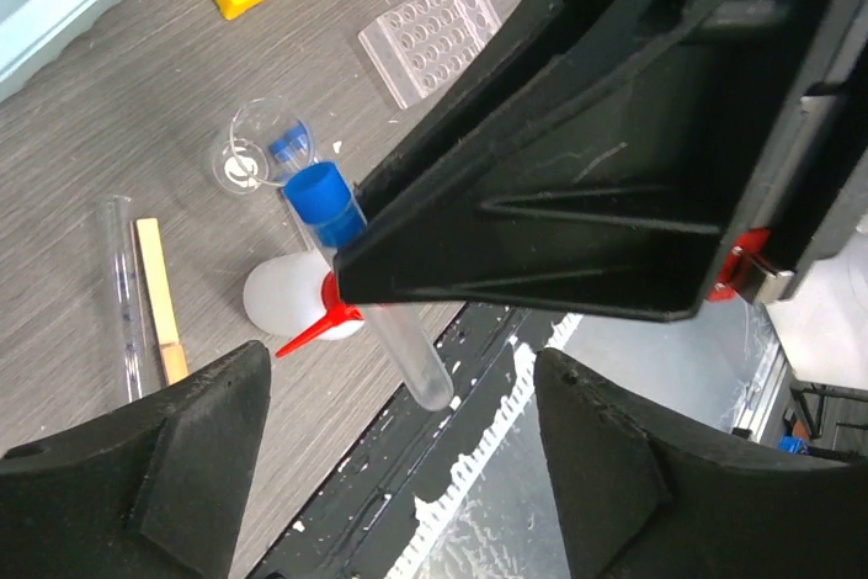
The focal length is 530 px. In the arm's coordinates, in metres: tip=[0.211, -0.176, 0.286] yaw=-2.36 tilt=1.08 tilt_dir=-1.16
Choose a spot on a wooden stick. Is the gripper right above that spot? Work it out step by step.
Wooden stick: pixel (175, 364)
Going straight down, the gripper lands at: (399, 350)
Gap right in the image: about -0.013 m
Gap up in the image: about -0.015 m
Image right, in the arm's axes = (cos(yaw), sin(yaw)) = (cos(-2.36), sin(-2.36)) = (-0.710, -0.704)
Image up, in the arm's axes = (-sin(yaw), cos(yaw)) = (0.704, -0.710)
Move = gap right * image right + gap up * image up = -0.013 * (-0.710, -0.704) + (-0.015) * (0.704, -0.710) = (-0.001, 0.020) m
Target = tip + move = (0.211, -0.176) + (-0.001, 0.020) = (0.210, -0.156) m
Length of the move = sqrt((-0.001)^2 + 0.020^2) = 0.02002 m
Lined up (within 0.02 m)? 0.02002 >= 0.02, so no
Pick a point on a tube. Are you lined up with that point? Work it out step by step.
Tube: pixel (319, 196)
Going straight down, the gripper lands at: (399, 350)
Gap right in the image: about -0.038 m
Gap up in the image: about 0.032 m
Image right, in the arm's axes = (cos(yaw), sin(yaw)) = (cos(-2.36), sin(-2.36)) = (-0.710, -0.704)
Image up, in the arm's axes = (-sin(yaw), cos(yaw)) = (0.704, -0.710)
Move = gap right * image right + gap up * image up = -0.038 * (-0.710, -0.704) + 0.032 * (0.704, -0.710) = (0.050, 0.004) m
Target = tip + move = (0.211, -0.176) + (0.050, 0.004) = (0.261, -0.172) m
Length of the move = sqrt(0.050^2 + 0.004^2) = 0.050 m
Lined up (within 0.02 m)? 0.050 >= 0.02, so no
